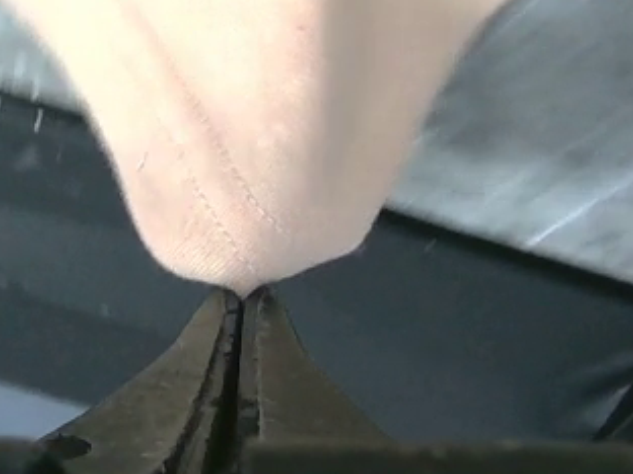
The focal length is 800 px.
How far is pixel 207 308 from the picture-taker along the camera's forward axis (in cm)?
12.7

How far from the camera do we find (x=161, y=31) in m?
0.14

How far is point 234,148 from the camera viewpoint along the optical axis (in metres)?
0.15

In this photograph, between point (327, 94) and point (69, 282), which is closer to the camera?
point (327, 94)

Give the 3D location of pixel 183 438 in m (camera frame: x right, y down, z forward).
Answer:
(-0.013, 0.020, 0.079)

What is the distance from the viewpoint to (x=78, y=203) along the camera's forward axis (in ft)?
0.72

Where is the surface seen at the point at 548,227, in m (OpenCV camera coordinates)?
(0.059, -0.003, 0.208)

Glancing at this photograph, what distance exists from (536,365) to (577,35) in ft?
0.35

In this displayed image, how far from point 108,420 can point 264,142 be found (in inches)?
2.85

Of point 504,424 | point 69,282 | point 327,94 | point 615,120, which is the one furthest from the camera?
point 504,424

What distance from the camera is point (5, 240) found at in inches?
9.04

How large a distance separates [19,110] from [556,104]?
0.13m

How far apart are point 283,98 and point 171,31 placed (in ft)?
0.08

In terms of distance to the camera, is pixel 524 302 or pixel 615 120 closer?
pixel 615 120

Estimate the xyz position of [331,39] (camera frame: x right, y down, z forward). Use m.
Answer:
(0.003, -0.035, 0.141)

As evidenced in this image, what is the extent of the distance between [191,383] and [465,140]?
118mm

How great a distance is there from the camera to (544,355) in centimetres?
23.8

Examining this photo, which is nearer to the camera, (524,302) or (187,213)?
(187,213)

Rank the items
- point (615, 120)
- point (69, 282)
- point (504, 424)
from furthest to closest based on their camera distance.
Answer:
point (504, 424), point (69, 282), point (615, 120)

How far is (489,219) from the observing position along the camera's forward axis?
0.21m

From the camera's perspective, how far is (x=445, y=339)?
9.35 inches

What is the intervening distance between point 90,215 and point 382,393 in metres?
0.11

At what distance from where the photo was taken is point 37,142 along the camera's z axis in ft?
0.68
